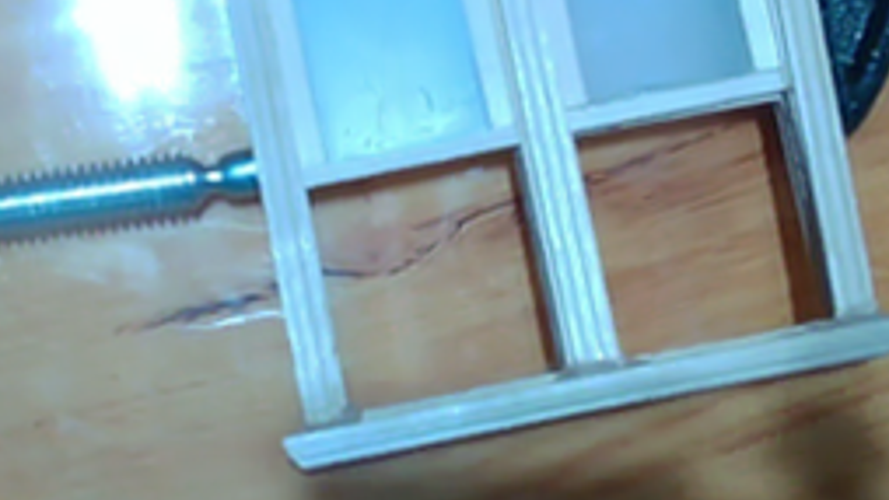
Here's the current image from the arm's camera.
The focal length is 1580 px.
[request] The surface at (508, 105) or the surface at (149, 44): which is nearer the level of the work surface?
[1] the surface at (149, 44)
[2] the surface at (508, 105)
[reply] 1
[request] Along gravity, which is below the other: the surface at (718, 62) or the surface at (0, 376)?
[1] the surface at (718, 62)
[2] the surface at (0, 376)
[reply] 2
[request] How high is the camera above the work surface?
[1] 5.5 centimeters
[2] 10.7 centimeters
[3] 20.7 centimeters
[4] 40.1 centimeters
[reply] 4
